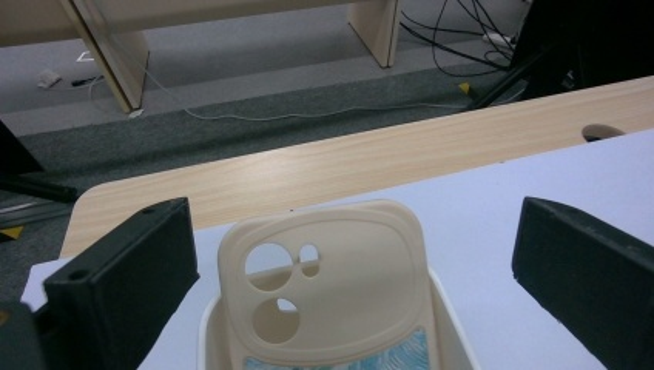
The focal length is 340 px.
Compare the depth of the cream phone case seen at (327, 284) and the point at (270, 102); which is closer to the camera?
The cream phone case seen at (327, 284), it seems.
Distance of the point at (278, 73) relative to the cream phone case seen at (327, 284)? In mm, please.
My estimate is 1671 mm.
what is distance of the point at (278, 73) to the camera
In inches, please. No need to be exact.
About 66 in.
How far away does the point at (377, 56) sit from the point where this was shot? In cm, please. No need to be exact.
Its depth is about 171 cm.
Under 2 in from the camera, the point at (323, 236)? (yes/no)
no
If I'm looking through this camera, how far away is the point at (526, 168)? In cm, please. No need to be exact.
It's about 31 cm away.
